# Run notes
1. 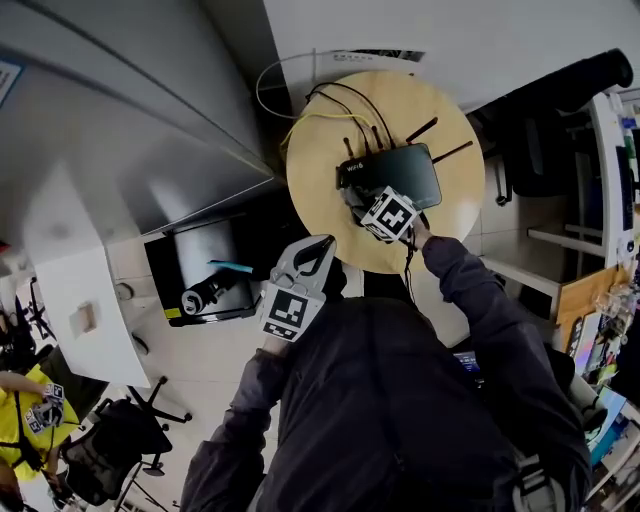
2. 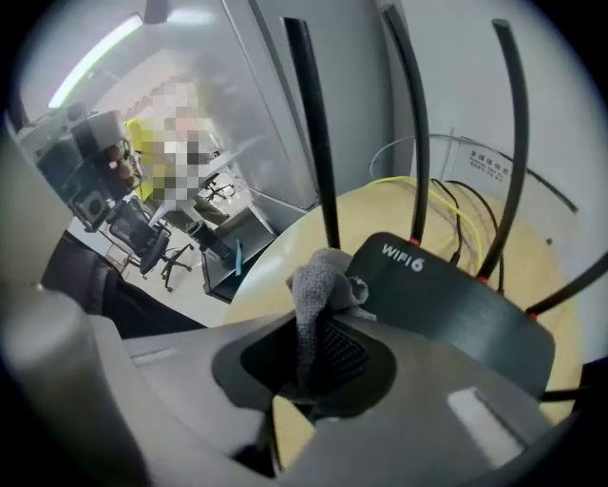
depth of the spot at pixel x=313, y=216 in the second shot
~9.6 inches

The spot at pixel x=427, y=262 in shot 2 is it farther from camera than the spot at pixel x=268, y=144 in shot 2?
no

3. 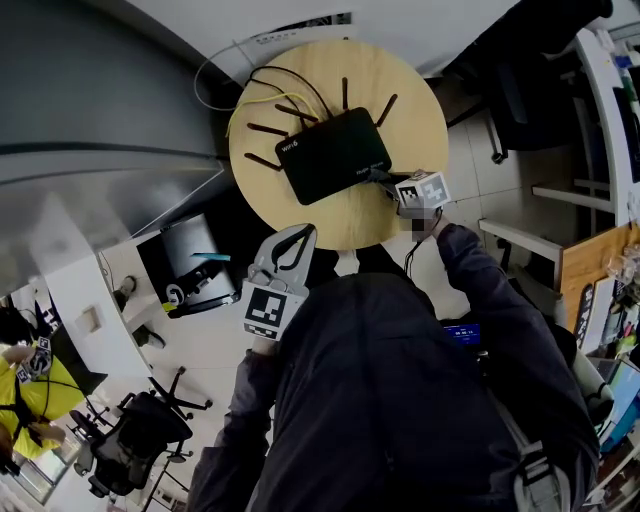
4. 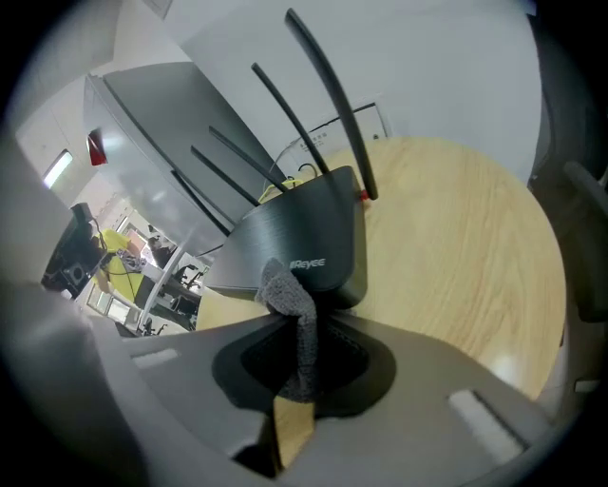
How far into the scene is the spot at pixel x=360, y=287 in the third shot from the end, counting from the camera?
~4.4 inches

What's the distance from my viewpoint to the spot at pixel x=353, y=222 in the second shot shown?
~8.4 inches

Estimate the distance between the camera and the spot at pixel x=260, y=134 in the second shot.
~8.8 inches

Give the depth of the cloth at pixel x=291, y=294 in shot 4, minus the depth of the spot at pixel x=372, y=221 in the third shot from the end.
-4.3 inches

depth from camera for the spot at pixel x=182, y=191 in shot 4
~13.0 inches

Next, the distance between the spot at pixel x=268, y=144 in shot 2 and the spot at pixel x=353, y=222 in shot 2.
~8.2 inches

